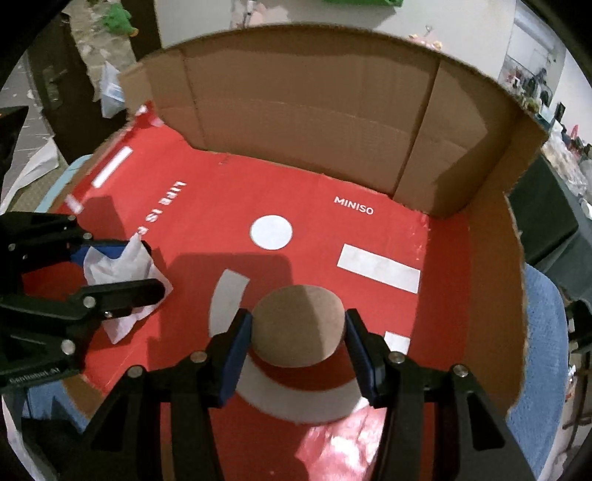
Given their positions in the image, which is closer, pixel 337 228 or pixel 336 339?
pixel 336 339

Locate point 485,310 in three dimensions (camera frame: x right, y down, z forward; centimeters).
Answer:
(11.1, 3.1, 9.6)

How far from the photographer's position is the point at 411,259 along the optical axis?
0.539 feet

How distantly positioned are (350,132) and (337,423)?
0.672 ft

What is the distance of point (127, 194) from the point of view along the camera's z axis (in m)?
0.183

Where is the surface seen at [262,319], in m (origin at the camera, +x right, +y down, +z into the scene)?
(-0.018, 0.033, 0.116)

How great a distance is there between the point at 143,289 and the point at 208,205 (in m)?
0.108

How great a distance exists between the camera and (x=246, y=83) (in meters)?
0.146

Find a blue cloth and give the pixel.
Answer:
(544, 333)

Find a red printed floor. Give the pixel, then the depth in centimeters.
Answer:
(318, 222), 18.0 centimeters

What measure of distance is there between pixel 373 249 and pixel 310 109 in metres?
0.122

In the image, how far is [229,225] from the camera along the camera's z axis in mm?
177

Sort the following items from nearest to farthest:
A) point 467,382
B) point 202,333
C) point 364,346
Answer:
point 467,382
point 364,346
point 202,333

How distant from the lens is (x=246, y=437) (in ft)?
0.337

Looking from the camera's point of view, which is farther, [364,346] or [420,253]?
[420,253]

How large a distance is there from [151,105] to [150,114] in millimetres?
11

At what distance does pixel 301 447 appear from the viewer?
3.96 inches

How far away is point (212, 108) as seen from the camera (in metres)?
0.178

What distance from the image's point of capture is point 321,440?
0.338ft
